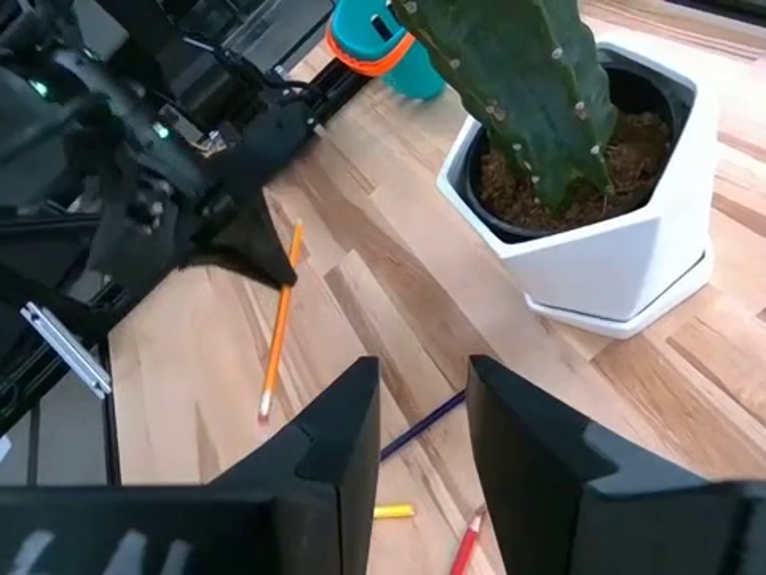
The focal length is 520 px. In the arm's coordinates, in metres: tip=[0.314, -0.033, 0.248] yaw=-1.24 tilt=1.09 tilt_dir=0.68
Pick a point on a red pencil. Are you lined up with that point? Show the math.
Red pencil: at (471, 535)
Going straight down, the gripper lands at: (653, 550)
Gap right in the image ≈ -0.105 m
Gap up in the image ≈ 0.018 m
Image right, in the arm's axes = (cos(yaw), sin(yaw)) = (cos(-1.24), sin(-1.24)) = (0.325, -0.946)
Image up, in the arm's axes = (-sin(yaw), cos(yaw)) = (0.946, 0.325)
Move = gap right × image right + gap up × image up = -0.105 × (0.325, -0.946) + 0.018 × (0.946, 0.325) = (-0.017, 0.105) m
Target = tip + move = (0.314, -0.033) + (-0.017, 0.105) = (0.297, 0.072) m
Distance to move = √((-0.017)² + 0.105²) = 0.106 m
Lined up (within 0.02 m)? 0.106 ≥ 0.02, so no
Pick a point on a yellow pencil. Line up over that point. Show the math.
Yellow pencil: at (386, 511)
Going straight down, the gripper lands at: (653, 550)
Gap right in the image ≈ -0.168 m
Gap up in the image ≈ 0.040 m
Image right, in the arm's axes = (cos(yaw), sin(yaw)) = (cos(-1.24), sin(-1.24)) = (0.325, -0.946)
Image up, in the arm's axes = (-sin(yaw), cos(yaw)) = (0.946, 0.325)
Move = gap right × image right + gap up × image up = -0.168 × (0.325, -0.946) + 0.040 × (0.946, 0.325) = (-0.017, 0.172) m
Target = tip + move = (0.314, -0.033) + (-0.017, 0.172) = (0.297, 0.139) m
Distance to move = √((-0.017)² + 0.172²) = 0.173 m
Lined up before moving (within 0.02 m)? 0.173 ≥ 0.02, so no
